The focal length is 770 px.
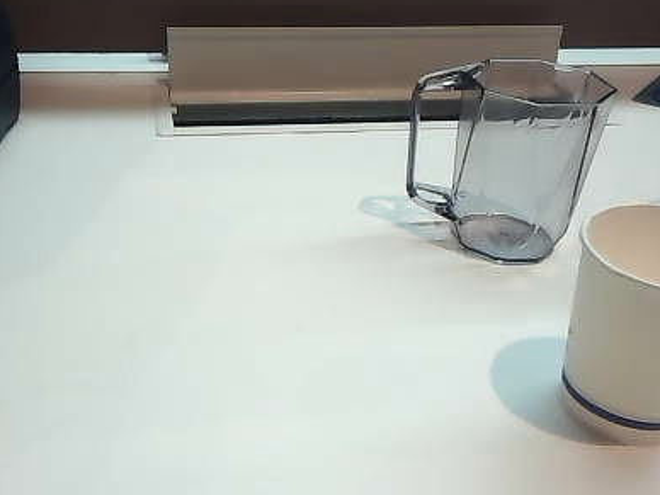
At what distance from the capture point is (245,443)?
324 millimetres

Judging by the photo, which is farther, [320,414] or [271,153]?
[271,153]

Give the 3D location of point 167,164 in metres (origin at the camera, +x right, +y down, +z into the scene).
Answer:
(-0.118, -0.061, 0.554)

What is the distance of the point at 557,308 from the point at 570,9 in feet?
1.477

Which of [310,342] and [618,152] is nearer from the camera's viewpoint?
[310,342]

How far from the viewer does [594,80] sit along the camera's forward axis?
0.458m

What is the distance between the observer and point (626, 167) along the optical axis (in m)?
0.607

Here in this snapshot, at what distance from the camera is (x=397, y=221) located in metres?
0.505

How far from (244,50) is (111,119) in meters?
0.140

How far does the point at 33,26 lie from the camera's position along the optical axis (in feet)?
2.196

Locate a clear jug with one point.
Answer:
(511, 155)

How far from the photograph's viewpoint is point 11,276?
41.5cm

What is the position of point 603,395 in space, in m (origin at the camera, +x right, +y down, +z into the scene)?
(0.114, 0.062, 0.336)

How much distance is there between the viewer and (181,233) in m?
0.470

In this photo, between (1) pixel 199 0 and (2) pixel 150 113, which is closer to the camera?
(2) pixel 150 113

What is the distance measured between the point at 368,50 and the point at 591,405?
45.0 cm

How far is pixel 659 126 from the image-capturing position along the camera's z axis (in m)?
0.685

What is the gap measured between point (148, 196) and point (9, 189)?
9.3cm
